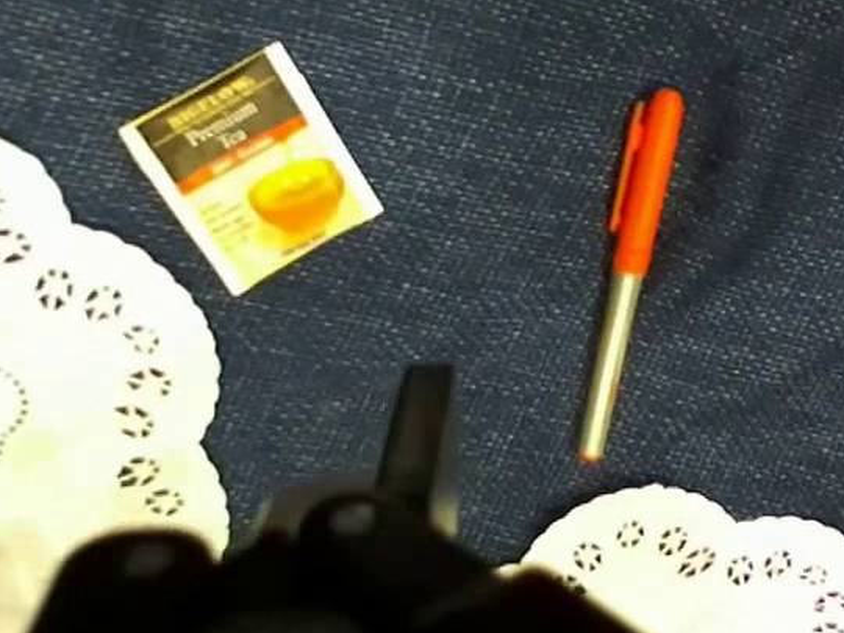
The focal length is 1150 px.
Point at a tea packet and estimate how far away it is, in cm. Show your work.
Position in the image: (252, 169)
Edges: (198, 86), (302, 255)
Apparent size = sqrt((302 - 198)**2 + (255 - 86)**2) = 198 px
Physical size ~ 6.2 cm
Distance = focal length * physical size / apparent size = 1150 * 6.2 / 198 = 36.0 cm
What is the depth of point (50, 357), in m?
0.368
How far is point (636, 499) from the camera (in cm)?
43.1
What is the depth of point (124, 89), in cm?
34.7
